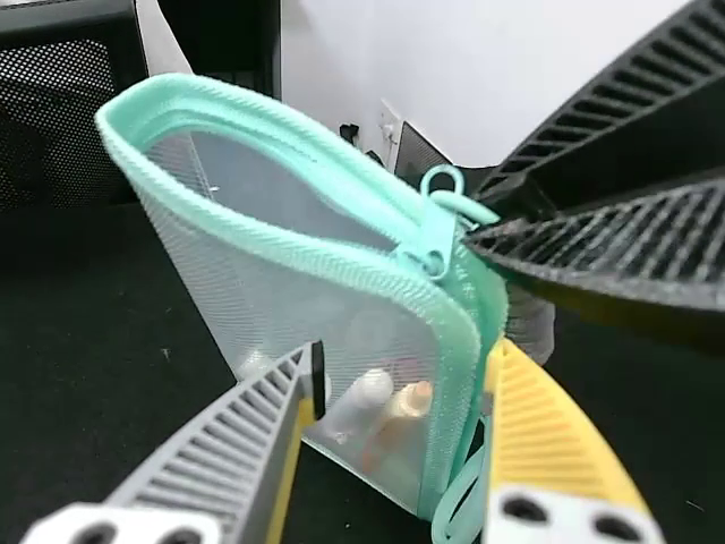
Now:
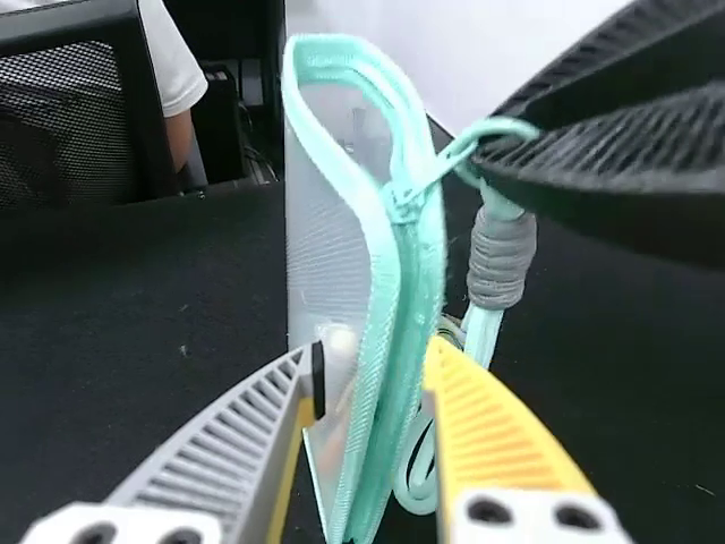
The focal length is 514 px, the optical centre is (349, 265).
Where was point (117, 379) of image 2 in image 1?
[98, 379]
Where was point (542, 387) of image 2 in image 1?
hidden
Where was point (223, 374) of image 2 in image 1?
[209, 376]
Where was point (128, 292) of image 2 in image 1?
[113, 292]
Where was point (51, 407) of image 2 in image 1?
[29, 406]
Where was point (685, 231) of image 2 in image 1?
on the gripper
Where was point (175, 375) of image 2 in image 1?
[158, 377]
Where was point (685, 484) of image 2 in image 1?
[675, 496]
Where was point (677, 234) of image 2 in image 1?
on the gripper
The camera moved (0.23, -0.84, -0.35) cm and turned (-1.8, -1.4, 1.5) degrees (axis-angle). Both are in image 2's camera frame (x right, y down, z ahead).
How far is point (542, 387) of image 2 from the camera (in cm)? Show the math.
Same point in image 1: hidden, so can't triangulate
Depth ≈ 34.5 cm
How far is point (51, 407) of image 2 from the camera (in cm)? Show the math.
Same point in image 1: (29, 406)
Lens distortion: small
Corrected for the turn = (29, 406) rotated by (1.8, 1.4, -1.5) degrees = (52, 395)
Parallax in y = 395 - 407 = -12 px
Pixels from centre = 395 - 265 = 130 px
Depth = (focal length * move down - pixels from centre * move ahead) / parallax = (514 * (-0.84) - 130 * (-0.35)) / (-12) = (-431.76 - (-45.5)) / (-12) = -386.26 / (-12) = 32.2 cm
